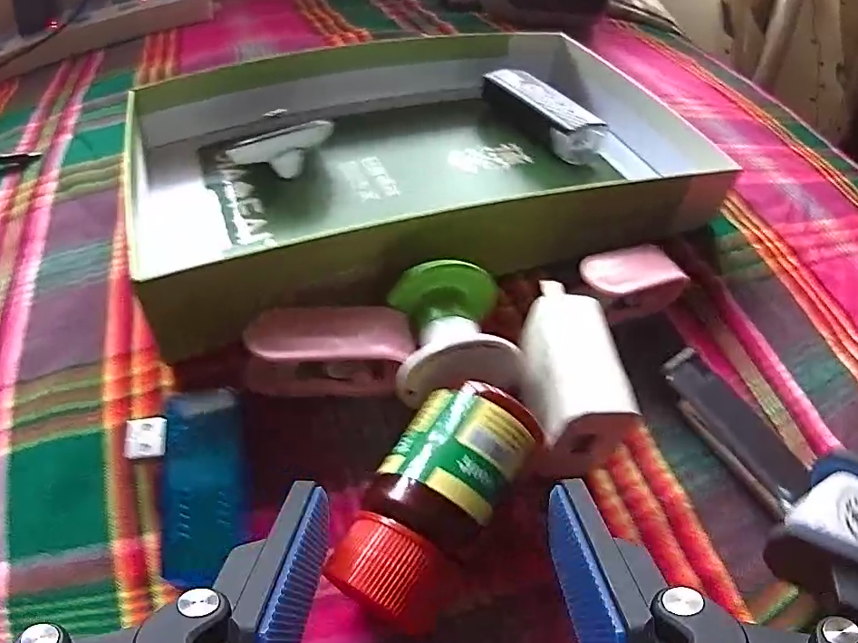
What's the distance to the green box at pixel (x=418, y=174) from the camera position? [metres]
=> 0.232 m
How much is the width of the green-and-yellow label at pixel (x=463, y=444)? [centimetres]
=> 2.6 cm
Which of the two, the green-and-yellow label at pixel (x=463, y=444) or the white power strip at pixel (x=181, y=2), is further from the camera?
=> the white power strip
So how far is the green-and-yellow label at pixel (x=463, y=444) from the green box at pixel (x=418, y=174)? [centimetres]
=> 14.9 cm
